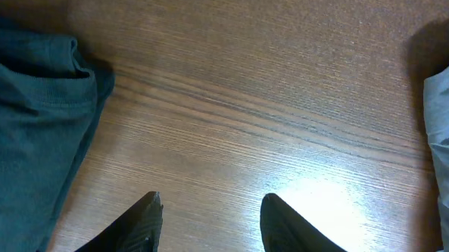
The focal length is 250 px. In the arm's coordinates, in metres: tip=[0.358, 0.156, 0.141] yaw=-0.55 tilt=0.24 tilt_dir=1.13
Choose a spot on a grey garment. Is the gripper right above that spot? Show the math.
Grey garment: at (438, 94)
Spot straight below the gripper: (215, 121)
Offset right in the picture ≈ 0.187 m
Offset up in the picture ≈ 0.031 m
Picture right, in the arm's axes = (cos(yaw), sin(yaw)) = (cos(-0.55), sin(-0.55)) = (0.853, -0.523)
Picture up, in the arm's axes = (-sin(yaw), cos(yaw)) = (0.523, 0.853)
Move = offset right × picture right + offset up × picture up = 0.187 × (0.853, -0.523) + 0.031 × (0.523, 0.853) = (0.176, -0.071) m
Goal = tip + move = (0.358, 0.156) + (0.176, -0.071) = (0.534, 0.085) m
Distance to move = √(0.176² + (-0.071)²) = 0.190 m
Lined up (within 0.02 m)? 0.190 ≥ 0.02, so no
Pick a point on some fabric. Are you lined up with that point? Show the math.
Fabric: at (40, 92)
Spot straight below the gripper: (215, 121)
Offset right in the picture ≈ -0.149 m
Offset up in the picture ≈ 0.031 m
Picture right, in the arm's axes = (cos(yaw), sin(yaw)) = (cos(-0.55), sin(-0.55)) = (0.853, -0.523)
Picture up, in the arm's axes = (-sin(yaw), cos(yaw)) = (0.523, 0.853)
Move = offset right × picture right + offset up × picture up = -0.149 × (0.853, -0.523) + 0.031 × (0.523, 0.853) = (-0.111, 0.104) m
Goal = tip + move = (0.358, 0.156) + (-0.111, 0.104) = (0.247, 0.260) m
Distance to move = √((-0.111)² + 0.104²) = 0.152 m
Lined up (within 0.02 m)? 0.152 ≥ 0.02, so no
